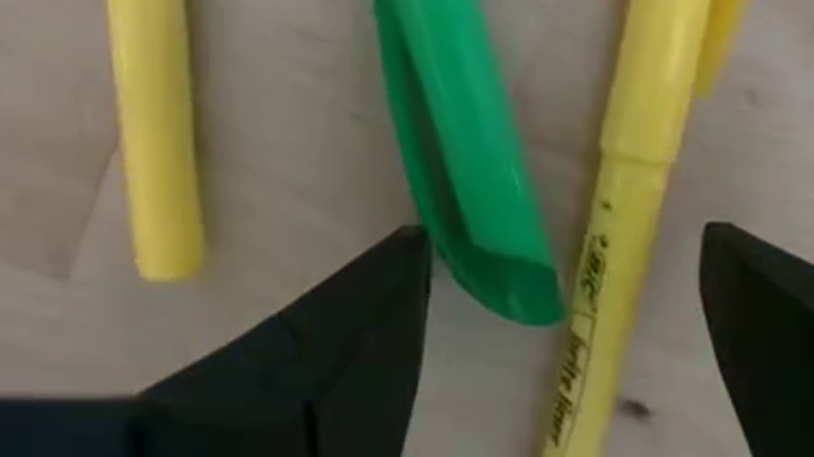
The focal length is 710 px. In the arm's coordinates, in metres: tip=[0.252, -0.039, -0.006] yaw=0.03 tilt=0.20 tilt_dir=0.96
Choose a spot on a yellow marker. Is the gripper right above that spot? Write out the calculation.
Yellow marker: at (630, 194)
Where the gripper would land: (561, 251)
Offset right in the picture ≈ 0.010 m
Offset up in the picture ≈ 0.010 m
Picture right, in the arm's axes = (cos(yaw), sin(yaw)) = (cos(0.03), sin(0.03)) = (1.000, 0.030)
Picture up, in the arm's axes = (-sin(yaw), cos(yaw)) = (-0.030, 1.000)
Move = offset right × picture right + offset up × picture up = 0.010 × (1.000, 0.030) + 0.010 × (-0.030, 1.000) = (0.010, 0.010) m
Target = tip + move = (0.252, -0.039) + (0.010, 0.010) = (0.262, -0.029) m
Distance to move = √(0.010² + 0.010²) = 0.014 m
Lined up (within 0.02 m)? 0.014 < 0.02, so yes
